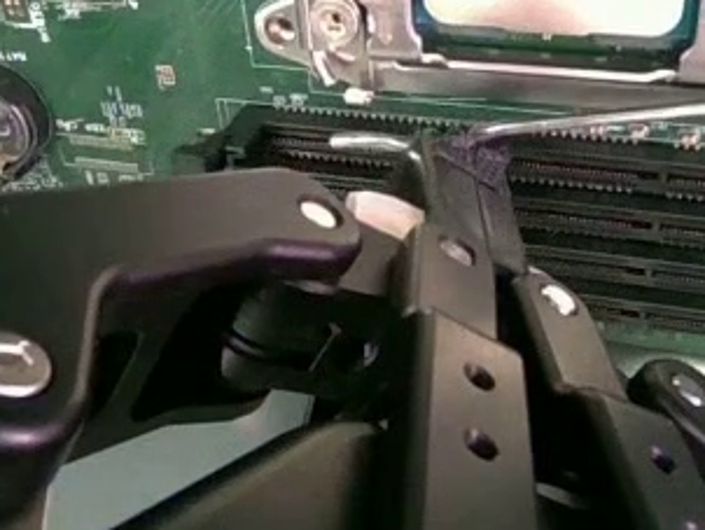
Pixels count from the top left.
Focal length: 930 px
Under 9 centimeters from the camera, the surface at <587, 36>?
No
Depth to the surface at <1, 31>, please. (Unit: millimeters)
181 millimeters
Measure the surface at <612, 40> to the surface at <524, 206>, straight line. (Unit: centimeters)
3.5 centimeters
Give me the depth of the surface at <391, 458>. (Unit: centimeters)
8.5 centimeters
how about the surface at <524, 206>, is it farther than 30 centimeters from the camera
No
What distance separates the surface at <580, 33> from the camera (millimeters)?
136 millimeters
